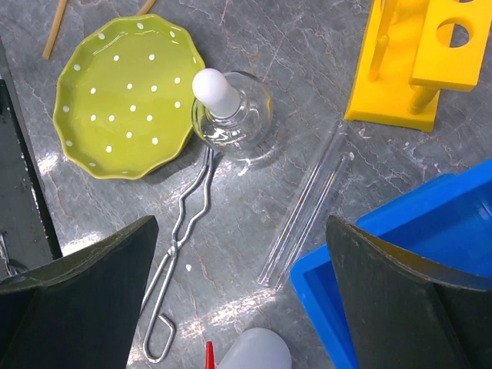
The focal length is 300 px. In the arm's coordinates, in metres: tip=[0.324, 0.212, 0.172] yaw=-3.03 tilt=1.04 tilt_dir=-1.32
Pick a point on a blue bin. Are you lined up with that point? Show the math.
Blue bin: at (441, 221)
Where the gripper would land if lowered vertically: (276, 230)
Offset right in the picture: about 0.147 m
Offset up in the picture: about 0.007 m
Picture right, in the arm's axes = (cos(yaw), sin(yaw)) = (cos(-3.03), sin(-3.03)) = (-0.994, -0.111)
Picture up, in the arm's axes = (-sin(yaw), cos(yaw)) = (0.111, -0.994)
Move = offset right * picture right + offset up * picture up = 0.147 * (-0.994, -0.111) + 0.007 * (0.111, -0.994) = (-0.145, -0.023) m
New position = tip + move = (0.324, 0.212) + (-0.145, -0.023) = (0.179, 0.189) m
Length of the move = sqrt((-0.145)^2 + (-0.023)^2) = 0.147 m
Lined up (within 0.02 m)? 0.147 >= 0.02, so no
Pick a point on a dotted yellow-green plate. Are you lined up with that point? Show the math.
Dotted yellow-green plate: at (121, 117)
Where the gripper would land if lowered vertically: (276, 230)
Offset right in the picture: about -0.179 m
Offset up in the picture: about 0.131 m
Picture right, in the arm's axes = (cos(yaw), sin(yaw)) = (cos(-3.03), sin(-3.03)) = (-0.994, -0.111)
Picture up, in the arm's axes = (-sin(yaw), cos(yaw)) = (0.111, -0.994)
Move = offset right * picture right + offset up * picture up = -0.179 * (-0.994, -0.111) + 0.131 * (0.111, -0.994) = (0.192, -0.110) m
New position = tip + move = (0.324, 0.212) + (0.192, -0.110) = (0.516, 0.102) m
Length of the move = sqrt(0.192^2 + (-0.110)^2) = 0.221 m
Lined up (within 0.02 m)? 0.221 >= 0.02, so no
